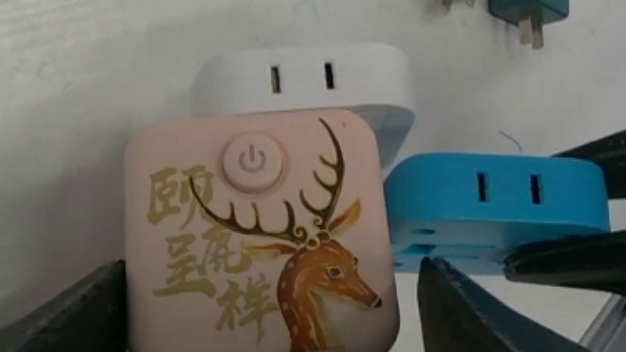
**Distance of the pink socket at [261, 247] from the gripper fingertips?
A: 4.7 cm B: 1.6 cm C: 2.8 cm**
B

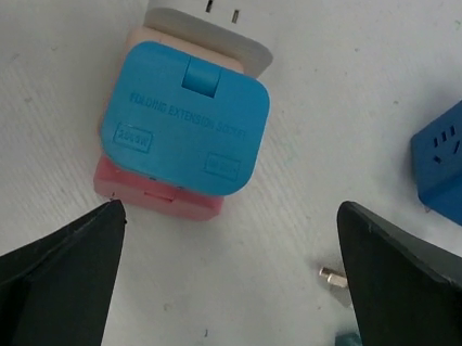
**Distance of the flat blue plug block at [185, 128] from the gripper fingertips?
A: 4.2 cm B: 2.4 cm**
A

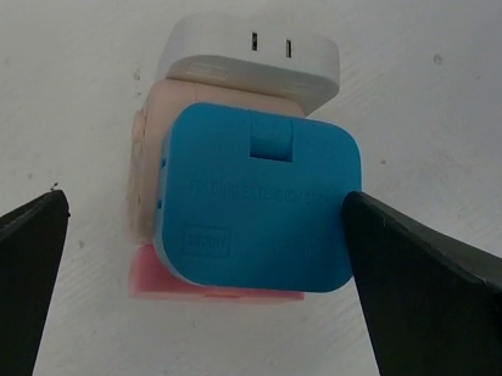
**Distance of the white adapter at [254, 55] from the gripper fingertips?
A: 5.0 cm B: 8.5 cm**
A

